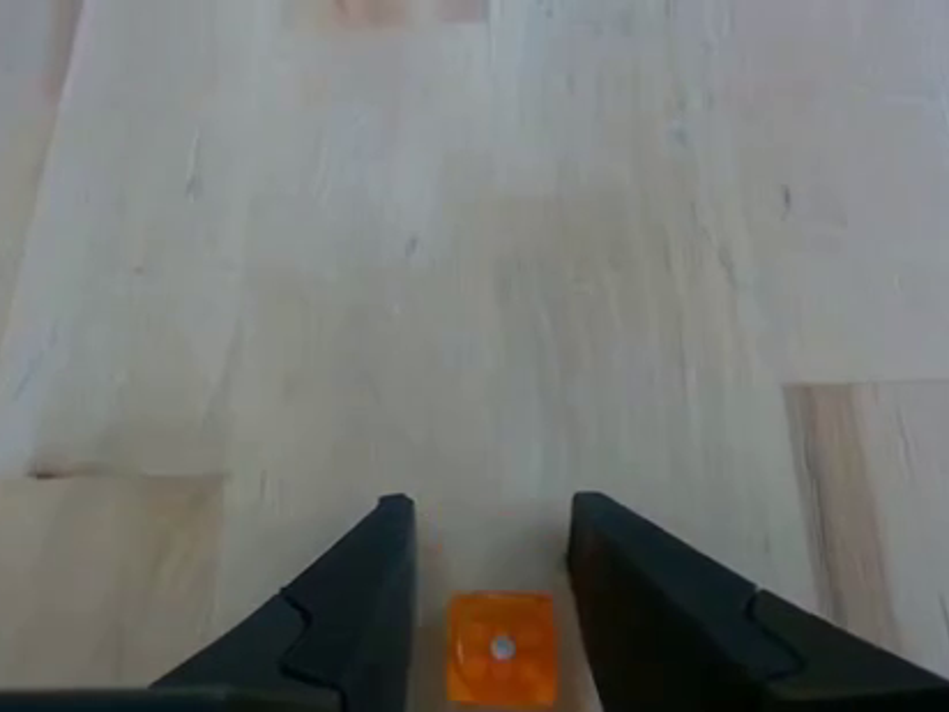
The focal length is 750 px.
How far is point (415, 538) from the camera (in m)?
0.101
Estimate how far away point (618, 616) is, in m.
0.085
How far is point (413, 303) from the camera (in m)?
0.114
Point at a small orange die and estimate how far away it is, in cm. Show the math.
Position in the image: (500, 623)
Edge pixels: (502, 593), (502, 706)
Size in the image = 706 − 593 = 113 px
Real size ≈ 1.3 cm
Distance from the camera = focal length × real size ÷ size in the image = 750 × 1.3 ÷ 113 = 8.6 cm
